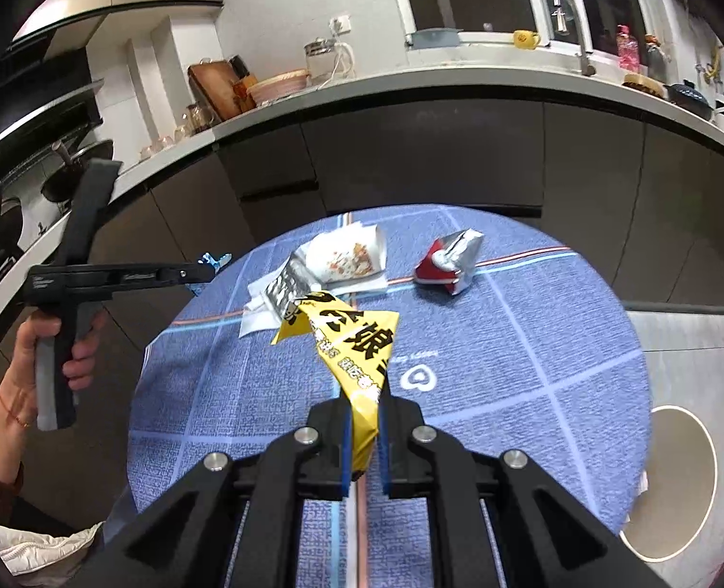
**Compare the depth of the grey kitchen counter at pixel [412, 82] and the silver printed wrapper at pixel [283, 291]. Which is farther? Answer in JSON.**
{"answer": "grey kitchen counter"}

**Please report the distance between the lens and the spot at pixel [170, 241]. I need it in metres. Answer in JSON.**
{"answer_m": 0.756}

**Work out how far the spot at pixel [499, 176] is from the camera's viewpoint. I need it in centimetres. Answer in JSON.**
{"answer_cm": 70.9}

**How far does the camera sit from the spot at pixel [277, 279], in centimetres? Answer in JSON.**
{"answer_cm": 35.2}

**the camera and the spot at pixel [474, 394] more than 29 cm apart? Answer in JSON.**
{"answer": false}

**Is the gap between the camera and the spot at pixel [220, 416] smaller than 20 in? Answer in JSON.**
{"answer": true}

